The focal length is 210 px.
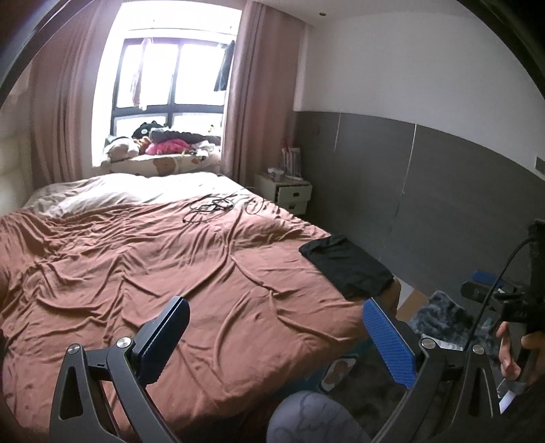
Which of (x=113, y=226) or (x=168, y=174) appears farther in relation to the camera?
(x=168, y=174)

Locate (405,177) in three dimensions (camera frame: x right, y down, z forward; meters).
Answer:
(0.901, -0.391, 1.197)

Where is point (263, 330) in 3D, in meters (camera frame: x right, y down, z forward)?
(-0.026, 0.215, 0.428)

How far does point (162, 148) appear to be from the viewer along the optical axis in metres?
1.57

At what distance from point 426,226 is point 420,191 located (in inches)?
9.44

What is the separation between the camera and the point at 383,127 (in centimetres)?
122.6

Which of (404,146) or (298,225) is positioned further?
(404,146)

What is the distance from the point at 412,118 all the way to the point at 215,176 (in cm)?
154.3

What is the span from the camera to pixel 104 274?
0.49 meters

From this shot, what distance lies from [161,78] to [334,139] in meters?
2.10

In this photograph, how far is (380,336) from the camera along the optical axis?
0.10m

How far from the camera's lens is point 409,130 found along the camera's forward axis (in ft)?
3.50

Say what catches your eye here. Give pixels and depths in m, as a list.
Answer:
- bed (153, 259): 0.606 m

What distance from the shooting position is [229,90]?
143.7cm

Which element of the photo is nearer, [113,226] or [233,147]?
[113,226]

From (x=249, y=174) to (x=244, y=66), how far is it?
1027 millimetres

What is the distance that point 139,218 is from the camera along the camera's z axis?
818 mm

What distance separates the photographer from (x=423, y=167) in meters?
1.06
